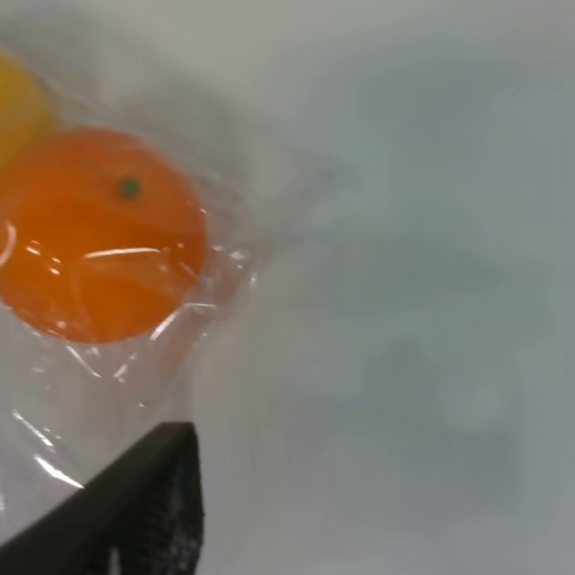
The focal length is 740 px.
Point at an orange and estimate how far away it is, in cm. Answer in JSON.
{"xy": [99, 231], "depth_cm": 24.6}
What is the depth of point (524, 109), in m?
0.311
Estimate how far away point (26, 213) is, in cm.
24.7
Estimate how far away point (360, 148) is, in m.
0.314
